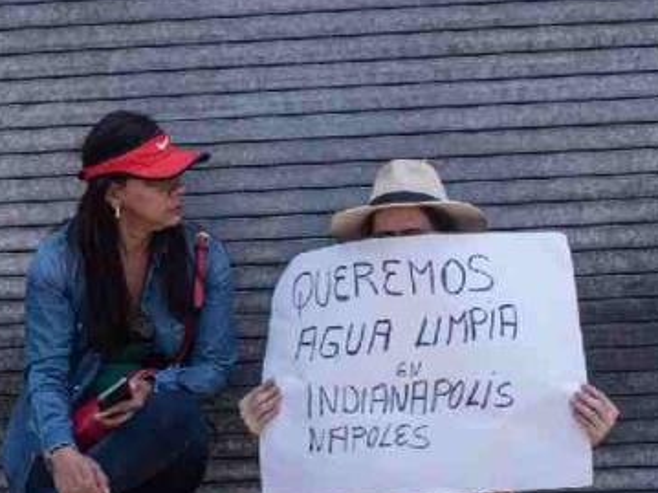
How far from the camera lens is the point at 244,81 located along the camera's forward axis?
502 centimetres

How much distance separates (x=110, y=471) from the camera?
166 inches

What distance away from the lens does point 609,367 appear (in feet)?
16.9

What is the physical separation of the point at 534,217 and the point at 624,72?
48cm

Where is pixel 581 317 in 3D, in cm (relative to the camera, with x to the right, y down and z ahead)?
(73, 21, 514)

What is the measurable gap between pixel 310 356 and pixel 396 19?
115 centimetres

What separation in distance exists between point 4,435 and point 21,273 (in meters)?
0.48

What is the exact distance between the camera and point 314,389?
4391 mm

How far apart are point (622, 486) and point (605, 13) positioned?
53.9 inches

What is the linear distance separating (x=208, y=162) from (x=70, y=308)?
80cm

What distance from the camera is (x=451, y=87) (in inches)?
199

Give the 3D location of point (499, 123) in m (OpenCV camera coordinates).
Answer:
(0.48, -0.35, 5.07)

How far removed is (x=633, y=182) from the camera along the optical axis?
5112 mm

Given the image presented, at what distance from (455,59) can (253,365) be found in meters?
1.06

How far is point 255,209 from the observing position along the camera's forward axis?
505 cm

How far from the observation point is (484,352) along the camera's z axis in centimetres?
439

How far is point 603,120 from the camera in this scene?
5.09m

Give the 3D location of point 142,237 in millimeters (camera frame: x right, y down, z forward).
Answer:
(-479, -24, 4439)
